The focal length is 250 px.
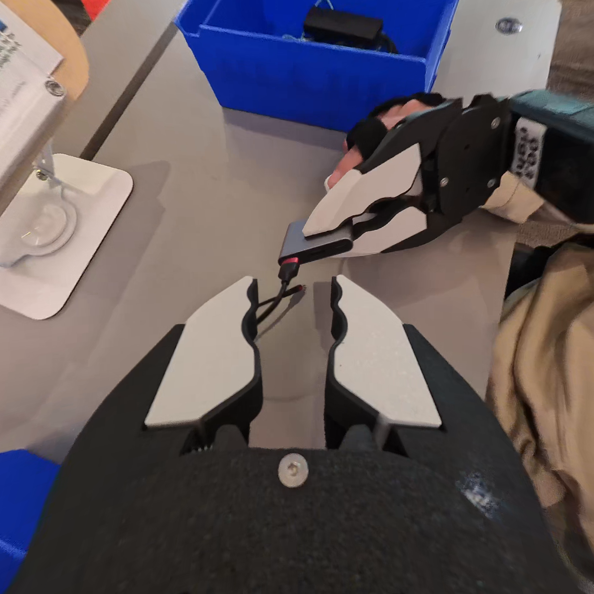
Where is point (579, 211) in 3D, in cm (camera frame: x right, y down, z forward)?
(14.3, -4.3, 12.6)

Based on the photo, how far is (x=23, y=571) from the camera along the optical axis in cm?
4.1

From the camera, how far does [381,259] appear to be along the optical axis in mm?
292

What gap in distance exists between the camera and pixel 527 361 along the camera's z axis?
12.62 inches

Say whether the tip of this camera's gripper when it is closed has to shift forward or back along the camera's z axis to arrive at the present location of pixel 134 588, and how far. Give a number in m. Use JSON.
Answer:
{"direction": "back", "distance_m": 0.107}

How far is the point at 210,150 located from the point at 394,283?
1.029 ft

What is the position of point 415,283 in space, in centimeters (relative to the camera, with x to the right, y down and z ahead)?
(13.3, -1.5, 28.0)

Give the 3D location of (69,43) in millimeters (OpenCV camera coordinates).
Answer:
(-220, -245, 241)

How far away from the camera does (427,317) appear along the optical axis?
270mm

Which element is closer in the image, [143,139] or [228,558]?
[228,558]

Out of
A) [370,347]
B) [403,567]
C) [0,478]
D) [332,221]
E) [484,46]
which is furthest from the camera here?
[484,46]

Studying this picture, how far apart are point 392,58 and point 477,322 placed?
0.898 feet

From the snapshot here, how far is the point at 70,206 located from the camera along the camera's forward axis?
1.129 ft

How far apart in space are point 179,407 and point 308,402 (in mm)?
215

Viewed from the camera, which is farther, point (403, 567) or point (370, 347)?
point (370, 347)

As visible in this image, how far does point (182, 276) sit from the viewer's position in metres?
0.310

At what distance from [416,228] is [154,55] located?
53.8 cm

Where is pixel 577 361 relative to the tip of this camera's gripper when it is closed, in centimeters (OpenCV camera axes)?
(32.2, 8.4, 14.2)

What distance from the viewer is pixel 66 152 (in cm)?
38.2

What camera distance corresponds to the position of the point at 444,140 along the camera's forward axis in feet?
0.527

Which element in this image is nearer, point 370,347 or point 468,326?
point 370,347

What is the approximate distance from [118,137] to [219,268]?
0.283 meters

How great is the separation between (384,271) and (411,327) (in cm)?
21.0

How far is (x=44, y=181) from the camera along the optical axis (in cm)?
36.2

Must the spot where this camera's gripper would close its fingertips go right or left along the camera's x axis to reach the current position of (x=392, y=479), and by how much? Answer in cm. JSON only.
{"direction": "right", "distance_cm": 1.9}

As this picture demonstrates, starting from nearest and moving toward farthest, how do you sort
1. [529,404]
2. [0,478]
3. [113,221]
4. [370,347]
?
[370,347]
[0,478]
[529,404]
[113,221]

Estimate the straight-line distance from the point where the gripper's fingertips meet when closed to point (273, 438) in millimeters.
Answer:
190
